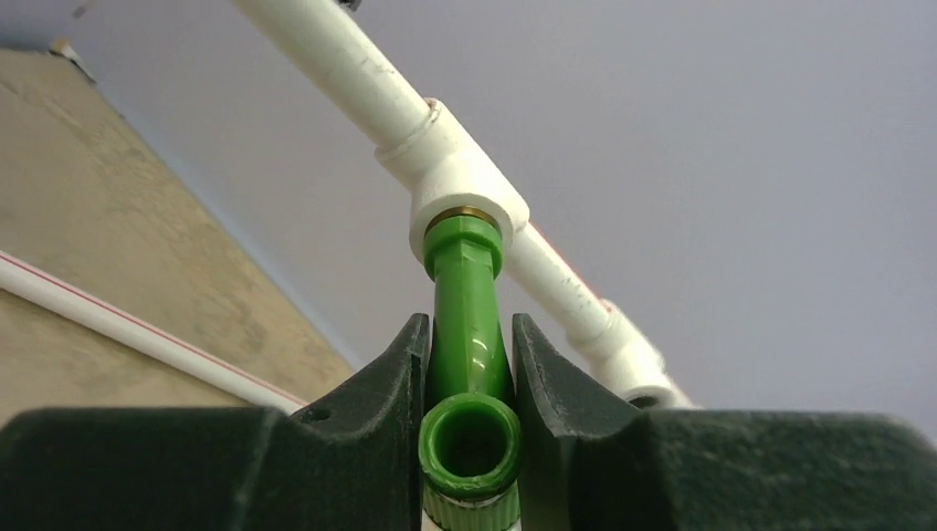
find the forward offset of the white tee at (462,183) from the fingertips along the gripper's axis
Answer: 5.1 cm
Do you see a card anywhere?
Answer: no
